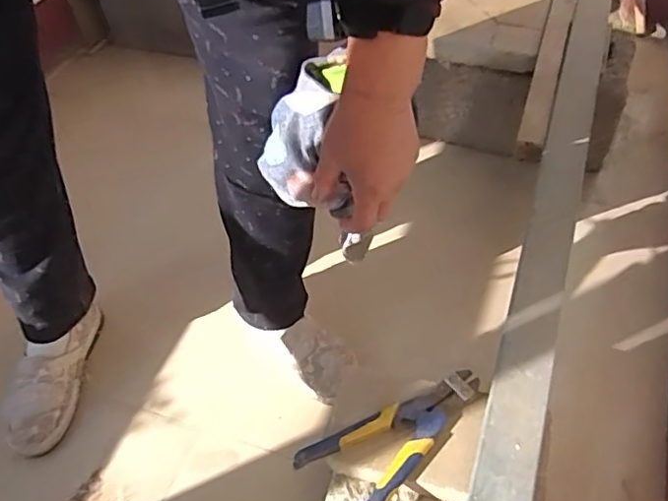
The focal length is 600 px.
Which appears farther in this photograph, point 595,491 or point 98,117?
point 98,117

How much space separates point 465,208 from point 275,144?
629 millimetres

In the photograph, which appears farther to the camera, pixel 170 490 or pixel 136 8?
pixel 136 8

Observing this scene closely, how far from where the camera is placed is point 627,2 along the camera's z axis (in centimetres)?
135.4

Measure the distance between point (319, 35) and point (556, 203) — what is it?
39.2 centimetres

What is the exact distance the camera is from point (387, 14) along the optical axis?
1.342 feet

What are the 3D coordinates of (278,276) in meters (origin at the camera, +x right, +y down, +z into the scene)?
(-0.072, 0.034, 0.783)

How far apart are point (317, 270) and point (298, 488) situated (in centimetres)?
35.8

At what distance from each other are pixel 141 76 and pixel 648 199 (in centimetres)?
101.8

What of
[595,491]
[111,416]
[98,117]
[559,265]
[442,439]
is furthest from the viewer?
[98,117]

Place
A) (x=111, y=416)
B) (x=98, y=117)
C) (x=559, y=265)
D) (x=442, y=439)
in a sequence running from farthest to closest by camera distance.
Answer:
(x=98, y=117)
(x=111, y=416)
(x=559, y=265)
(x=442, y=439)

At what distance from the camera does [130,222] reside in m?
1.219

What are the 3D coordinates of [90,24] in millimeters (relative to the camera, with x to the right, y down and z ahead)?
(-554, -516, 1416)

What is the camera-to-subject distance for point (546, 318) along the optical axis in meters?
0.622

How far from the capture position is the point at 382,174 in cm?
47.6

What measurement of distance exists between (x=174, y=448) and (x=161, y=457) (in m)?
0.020

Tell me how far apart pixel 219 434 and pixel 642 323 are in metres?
0.643

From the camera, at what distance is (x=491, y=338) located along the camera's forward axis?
0.899 meters

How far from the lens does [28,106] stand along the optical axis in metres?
0.620

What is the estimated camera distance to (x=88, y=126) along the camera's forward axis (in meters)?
1.218

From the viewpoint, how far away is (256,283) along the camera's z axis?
31.26 inches

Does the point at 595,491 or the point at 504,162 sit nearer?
the point at 595,491

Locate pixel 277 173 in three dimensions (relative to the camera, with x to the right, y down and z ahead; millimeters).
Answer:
(-51, -69, 544)
